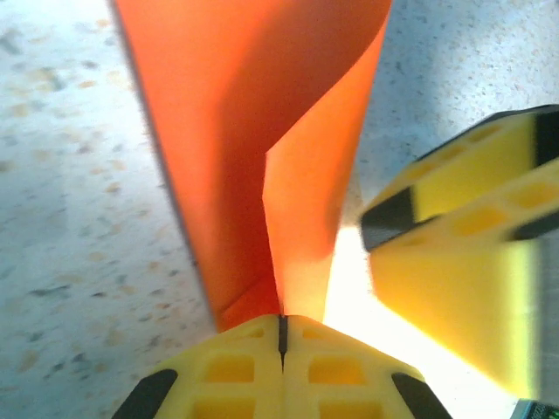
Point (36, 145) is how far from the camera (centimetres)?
Looks like 6.7 cm.
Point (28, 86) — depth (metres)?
That's 0.066 m.
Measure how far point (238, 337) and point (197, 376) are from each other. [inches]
~0.6 in
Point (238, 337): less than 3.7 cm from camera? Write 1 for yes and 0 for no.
0
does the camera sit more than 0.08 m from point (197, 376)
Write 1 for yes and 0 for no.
0
